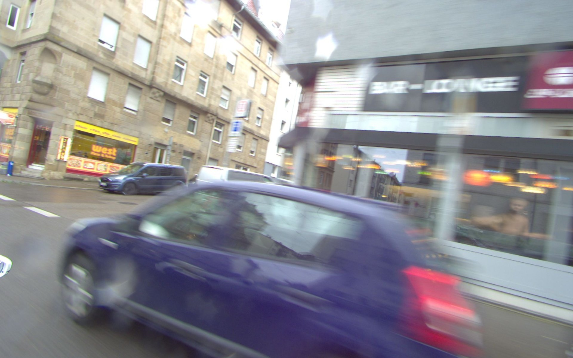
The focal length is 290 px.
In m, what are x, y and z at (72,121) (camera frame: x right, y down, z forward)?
(-12.34, -3.61, 16.90)

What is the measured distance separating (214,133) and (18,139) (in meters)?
15.8

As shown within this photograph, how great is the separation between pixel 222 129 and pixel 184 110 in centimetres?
465

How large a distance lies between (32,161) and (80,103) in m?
4.20

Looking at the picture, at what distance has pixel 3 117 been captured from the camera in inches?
616

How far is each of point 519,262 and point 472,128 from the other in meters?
2.38

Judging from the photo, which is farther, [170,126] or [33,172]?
[170,126]

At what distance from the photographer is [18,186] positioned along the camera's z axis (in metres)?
13.0

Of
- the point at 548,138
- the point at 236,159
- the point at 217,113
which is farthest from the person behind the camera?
the point at 236,159

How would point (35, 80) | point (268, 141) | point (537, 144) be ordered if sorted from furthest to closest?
point (268, 141)
point (35, 80)
point (537, 144)

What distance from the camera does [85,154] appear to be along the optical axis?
19.2 m

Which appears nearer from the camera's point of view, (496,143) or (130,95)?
(496,143)

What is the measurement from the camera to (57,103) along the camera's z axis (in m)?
16.2

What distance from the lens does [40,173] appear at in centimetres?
1656

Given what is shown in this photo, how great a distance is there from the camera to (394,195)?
18.7 m

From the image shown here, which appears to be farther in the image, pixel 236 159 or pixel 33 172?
pixel 236 159

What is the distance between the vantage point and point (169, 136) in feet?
73.6

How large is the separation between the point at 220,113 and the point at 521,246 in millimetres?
24981

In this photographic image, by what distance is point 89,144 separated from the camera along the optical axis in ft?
73.1

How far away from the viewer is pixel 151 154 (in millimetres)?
21355

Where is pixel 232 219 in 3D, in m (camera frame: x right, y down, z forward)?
(-0.72, 0.41, 3.80)

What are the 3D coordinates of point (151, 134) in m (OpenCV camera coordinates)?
(-9.76, -3.61, 21.14)

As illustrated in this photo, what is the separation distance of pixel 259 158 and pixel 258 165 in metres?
0.70
